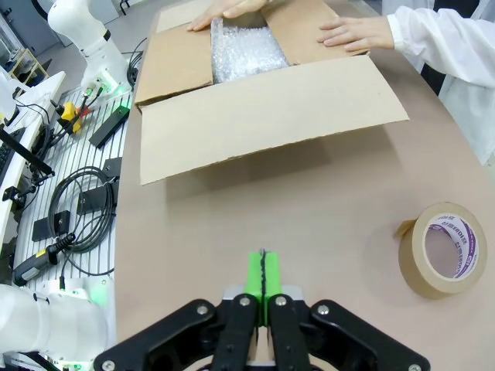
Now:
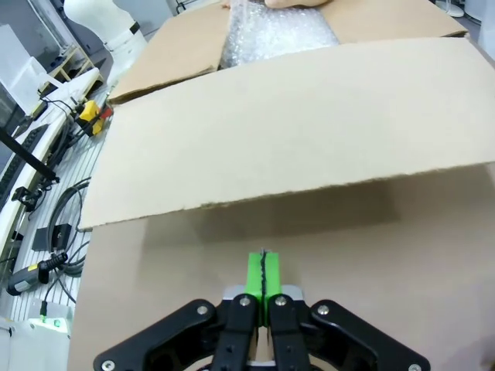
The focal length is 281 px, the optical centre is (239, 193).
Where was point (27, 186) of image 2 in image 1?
[16, 185]
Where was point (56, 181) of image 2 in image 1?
[52, 174]
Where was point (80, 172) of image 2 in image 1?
[67, 167]
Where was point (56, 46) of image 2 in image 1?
[4, 51]
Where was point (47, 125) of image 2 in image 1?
[24, 128]
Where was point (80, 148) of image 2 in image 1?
[62, 146]
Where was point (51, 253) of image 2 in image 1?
[56, 237]
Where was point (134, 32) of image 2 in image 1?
[107, 39]
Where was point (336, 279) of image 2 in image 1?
[298, 197]
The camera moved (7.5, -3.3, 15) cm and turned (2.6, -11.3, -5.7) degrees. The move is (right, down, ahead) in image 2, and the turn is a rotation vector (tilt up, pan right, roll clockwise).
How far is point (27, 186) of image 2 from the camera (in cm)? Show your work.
Match in image 1: (16, 185)
Lens distortion: too large to triangulate
Depth ≈ 66.6 cm
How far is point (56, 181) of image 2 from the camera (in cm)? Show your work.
Match in image 1: (52, 174)
Lens distortion: too large to triangulate
Depth ≈ 56.0 cm
